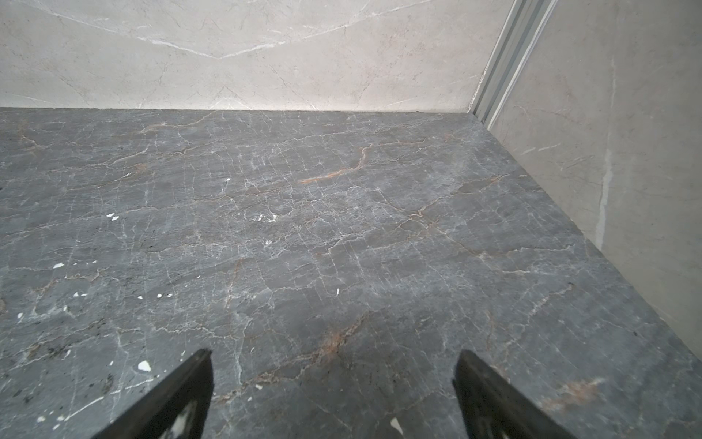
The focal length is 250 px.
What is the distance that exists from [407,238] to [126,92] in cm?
46.8

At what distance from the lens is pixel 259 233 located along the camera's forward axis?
230 mm

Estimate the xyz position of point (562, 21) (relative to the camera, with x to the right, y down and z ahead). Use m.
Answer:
(0.302, -0.249, 0.329)

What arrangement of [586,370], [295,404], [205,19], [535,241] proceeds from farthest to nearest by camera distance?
[205,19] > [535,241] > [586,370] > [295,404]

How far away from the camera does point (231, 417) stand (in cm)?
14.2

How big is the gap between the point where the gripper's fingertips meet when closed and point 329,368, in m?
0.08

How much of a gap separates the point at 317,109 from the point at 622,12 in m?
0.39

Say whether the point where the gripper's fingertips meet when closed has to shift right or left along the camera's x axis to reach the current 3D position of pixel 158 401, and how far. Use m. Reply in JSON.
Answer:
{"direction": "left", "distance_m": 0.050}

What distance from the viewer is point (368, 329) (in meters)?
0.18

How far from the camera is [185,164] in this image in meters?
0.29

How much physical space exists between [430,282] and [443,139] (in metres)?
0.23

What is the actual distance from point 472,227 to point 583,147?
0.701 feet

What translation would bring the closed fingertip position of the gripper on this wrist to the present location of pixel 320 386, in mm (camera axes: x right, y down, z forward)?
(-12, 47, 59)

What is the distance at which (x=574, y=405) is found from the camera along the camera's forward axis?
6.13 inches

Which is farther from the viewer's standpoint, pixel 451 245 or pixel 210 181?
pixel 210 181

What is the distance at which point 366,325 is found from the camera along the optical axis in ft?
0.59

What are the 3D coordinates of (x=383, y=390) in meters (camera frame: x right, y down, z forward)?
(0.029, 0.100, 0.155)

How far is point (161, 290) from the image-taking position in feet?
0.62

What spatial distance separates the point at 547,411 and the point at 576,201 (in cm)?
26.6

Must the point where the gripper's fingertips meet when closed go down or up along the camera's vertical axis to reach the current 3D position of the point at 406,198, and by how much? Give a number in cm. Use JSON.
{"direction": "up", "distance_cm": 7.3}

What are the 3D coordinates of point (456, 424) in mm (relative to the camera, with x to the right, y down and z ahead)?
(71, 114, 146)

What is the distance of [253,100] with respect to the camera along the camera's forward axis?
1.335 ft

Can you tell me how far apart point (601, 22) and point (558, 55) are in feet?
0.16

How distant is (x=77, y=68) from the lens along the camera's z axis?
35.6cm

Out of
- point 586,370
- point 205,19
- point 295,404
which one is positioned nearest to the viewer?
point 295,404

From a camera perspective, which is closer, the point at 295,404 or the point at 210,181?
the point at 295,404

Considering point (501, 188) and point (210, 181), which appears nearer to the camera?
point (210, 181)
